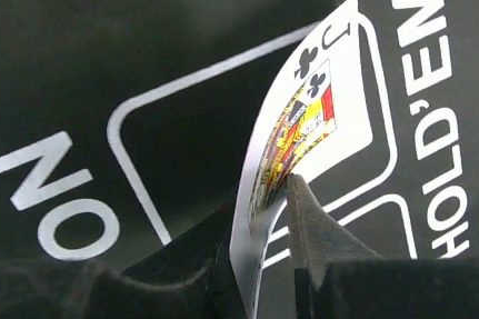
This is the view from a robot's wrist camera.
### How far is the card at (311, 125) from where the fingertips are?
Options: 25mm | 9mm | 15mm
25mm

